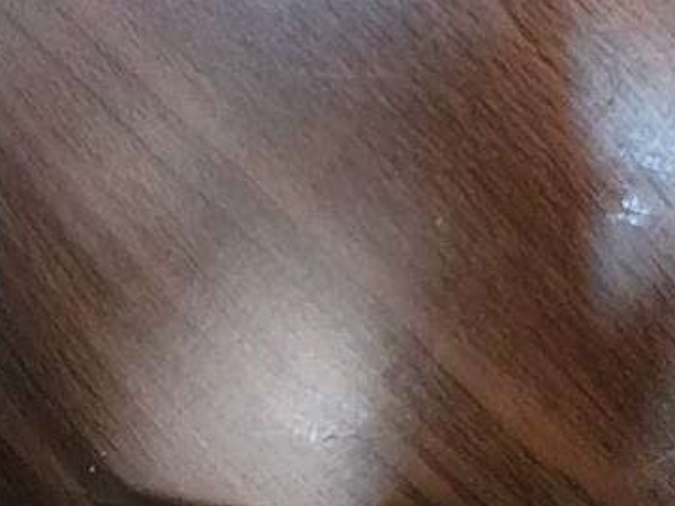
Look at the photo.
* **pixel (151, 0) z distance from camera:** 3.6 inches
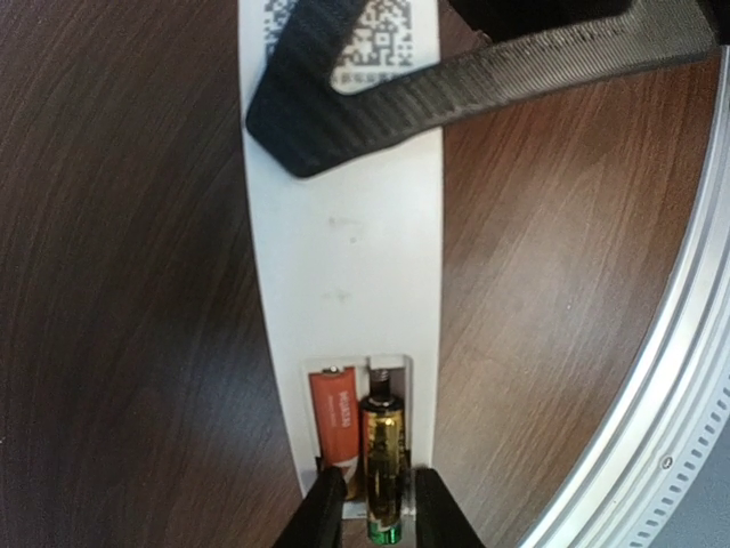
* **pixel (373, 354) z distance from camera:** 3.0 inches
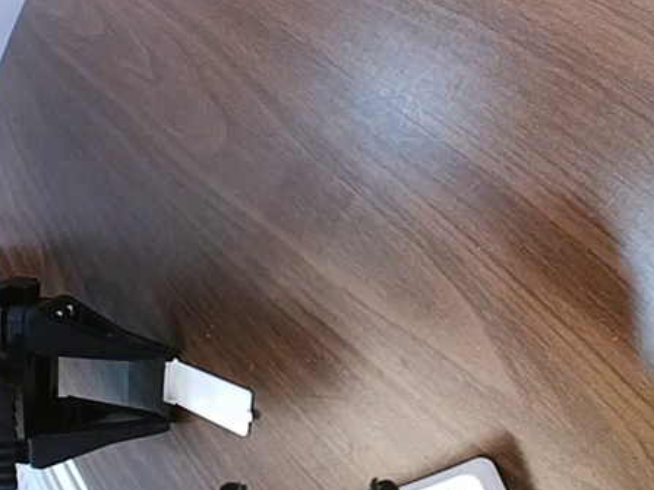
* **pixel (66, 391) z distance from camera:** 13.0 inches
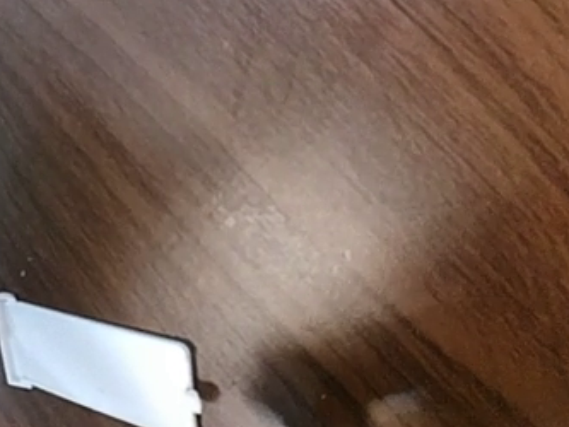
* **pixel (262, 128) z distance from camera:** 3.8 inches
